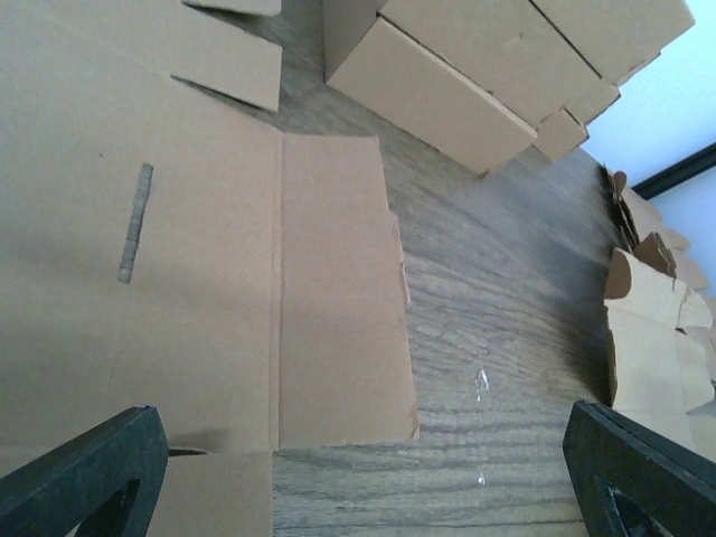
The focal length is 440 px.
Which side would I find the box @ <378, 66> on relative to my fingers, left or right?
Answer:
Right.
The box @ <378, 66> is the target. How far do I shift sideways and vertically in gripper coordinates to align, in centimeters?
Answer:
Right: 1cm, then up: 7cm.
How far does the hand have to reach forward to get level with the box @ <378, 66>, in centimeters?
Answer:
27cm.
